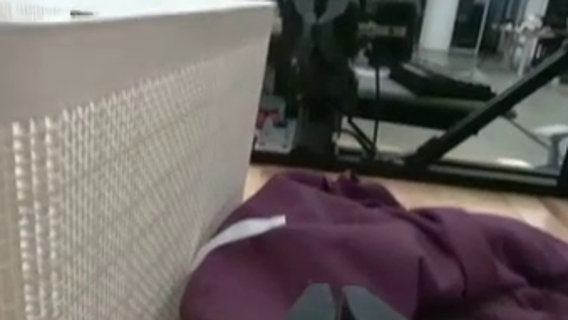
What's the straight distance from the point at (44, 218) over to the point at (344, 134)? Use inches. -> approx 27.9 in
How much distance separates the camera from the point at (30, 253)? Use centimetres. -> About 10.9 cm.
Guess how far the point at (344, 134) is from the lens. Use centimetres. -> I'd say 80.3 cm.
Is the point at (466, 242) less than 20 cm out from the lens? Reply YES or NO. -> NO.
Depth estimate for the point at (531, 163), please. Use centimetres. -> Around 82.7 cm.
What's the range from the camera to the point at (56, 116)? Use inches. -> That's 4.3 in.
